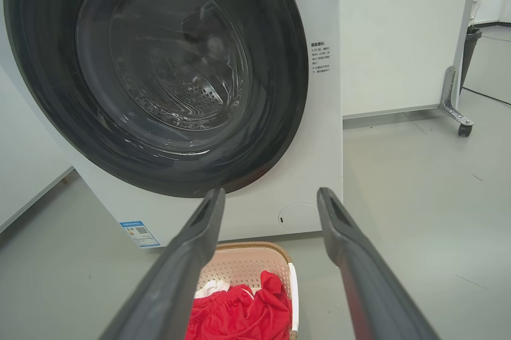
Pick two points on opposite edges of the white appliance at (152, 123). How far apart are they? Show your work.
Actual size ≈ 59.8 cm
Edge pixels: (44, 123), (341, 123)
Apparent size = 341 - 44 = 297 px
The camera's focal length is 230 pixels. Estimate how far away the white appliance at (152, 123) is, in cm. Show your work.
Distance from the camera = focal length × actual size / apparent size = 230 × 59.8 / 297 = 46.3 cm
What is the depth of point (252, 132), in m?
0.442
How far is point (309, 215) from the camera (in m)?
0.593
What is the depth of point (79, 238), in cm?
87.5
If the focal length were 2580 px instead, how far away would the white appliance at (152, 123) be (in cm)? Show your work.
Distance from the camera = focal length × actual size / apparent size = 2580 × 59.8 / 297 = 519.5 cm
